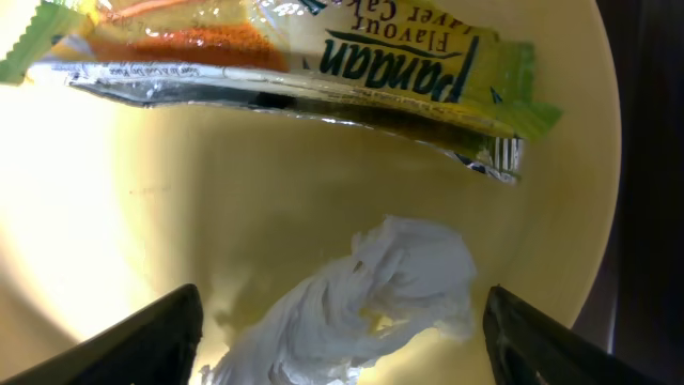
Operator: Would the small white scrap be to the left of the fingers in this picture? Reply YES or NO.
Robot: NO.
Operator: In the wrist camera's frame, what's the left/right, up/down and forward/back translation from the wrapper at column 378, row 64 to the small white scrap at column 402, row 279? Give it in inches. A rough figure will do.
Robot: Right: 0 in, down: 2 in and forward: 0 in.
